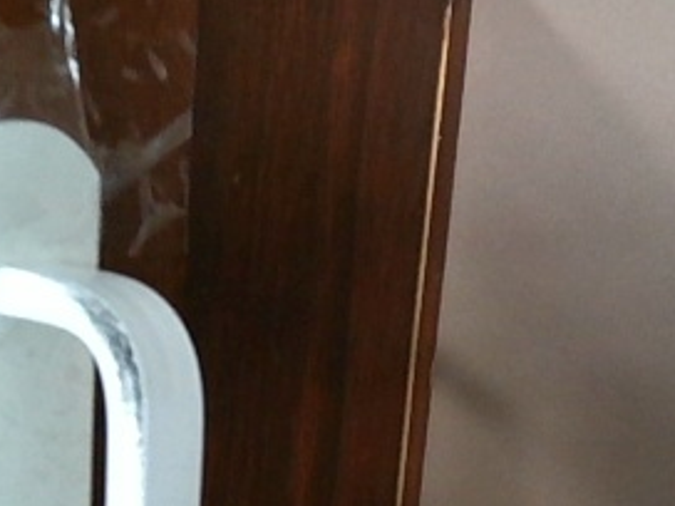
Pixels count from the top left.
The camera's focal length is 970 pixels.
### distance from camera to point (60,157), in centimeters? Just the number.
15.8

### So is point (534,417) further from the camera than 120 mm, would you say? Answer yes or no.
yes

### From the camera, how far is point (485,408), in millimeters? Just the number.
293

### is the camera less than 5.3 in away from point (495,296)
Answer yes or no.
no

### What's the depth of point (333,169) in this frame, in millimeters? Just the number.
238

